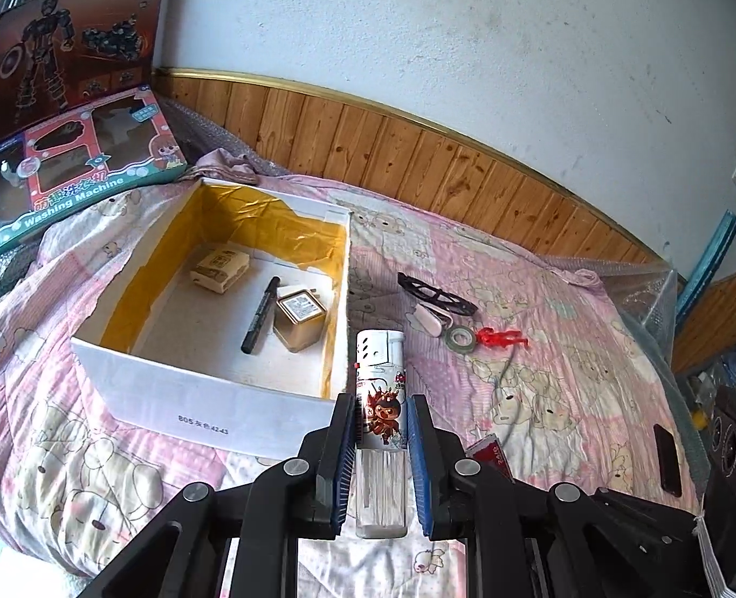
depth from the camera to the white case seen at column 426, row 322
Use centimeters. 49.8 cm
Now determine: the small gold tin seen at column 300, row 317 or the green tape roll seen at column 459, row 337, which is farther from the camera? The green tape roll
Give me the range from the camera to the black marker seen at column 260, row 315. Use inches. 15.9 in
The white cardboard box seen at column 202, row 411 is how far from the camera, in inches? 9.0 in
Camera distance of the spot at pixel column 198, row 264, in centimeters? 41.6 cm
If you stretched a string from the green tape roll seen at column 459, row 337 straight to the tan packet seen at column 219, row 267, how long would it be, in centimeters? 37.1 cm
